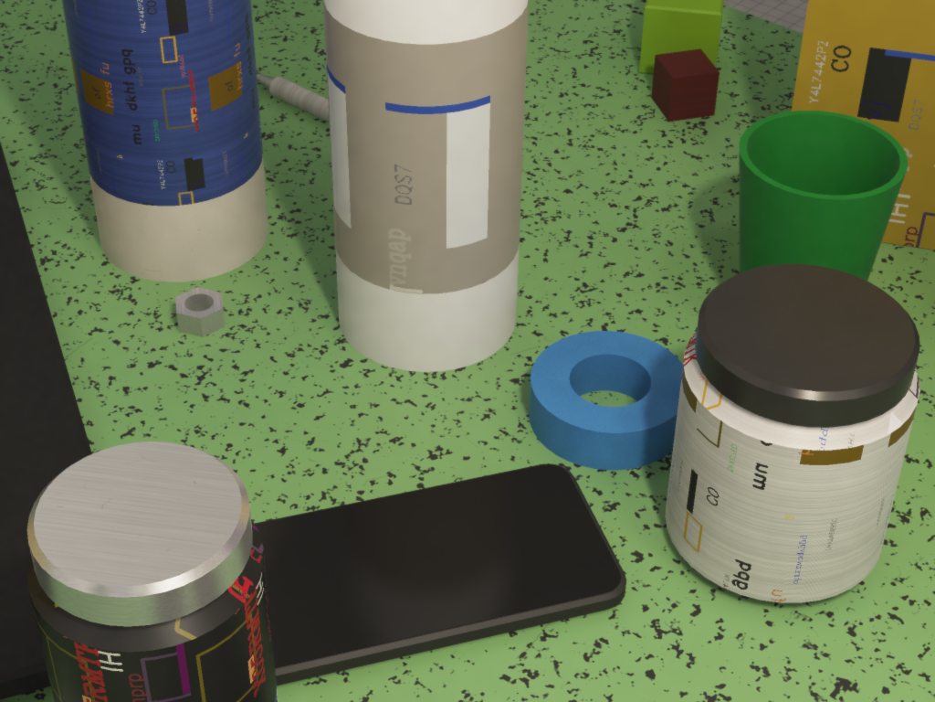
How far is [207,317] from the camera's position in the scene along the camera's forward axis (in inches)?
26.92

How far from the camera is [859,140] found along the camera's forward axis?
0.664 metres

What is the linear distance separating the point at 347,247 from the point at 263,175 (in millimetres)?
94

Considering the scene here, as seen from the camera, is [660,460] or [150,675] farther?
[660,460]

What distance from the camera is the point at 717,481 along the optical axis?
548 millimetres

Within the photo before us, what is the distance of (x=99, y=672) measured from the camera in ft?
1.423

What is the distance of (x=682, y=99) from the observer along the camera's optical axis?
0.822m

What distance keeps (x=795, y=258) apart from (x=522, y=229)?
0.153 meters

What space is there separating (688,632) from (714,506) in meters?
0.046

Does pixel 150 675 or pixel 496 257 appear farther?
pixel 496 257

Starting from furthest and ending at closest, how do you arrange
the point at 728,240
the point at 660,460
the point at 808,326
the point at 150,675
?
the point at 728,240 > the point at 660,460 > the point at 808,326 > the point at 150,675

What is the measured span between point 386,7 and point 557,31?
344 mm

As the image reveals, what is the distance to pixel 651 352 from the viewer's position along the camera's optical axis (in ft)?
2.143

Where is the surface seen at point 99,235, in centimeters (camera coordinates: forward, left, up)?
(73.2, 16.4, 5.2)

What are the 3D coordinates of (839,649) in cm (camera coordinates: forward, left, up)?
(55.9, -12.7, -10.2)

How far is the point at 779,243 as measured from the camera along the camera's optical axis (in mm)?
641

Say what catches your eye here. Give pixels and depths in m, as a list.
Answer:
- nut (200, 312): 0.685 m

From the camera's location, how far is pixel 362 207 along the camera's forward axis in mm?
631
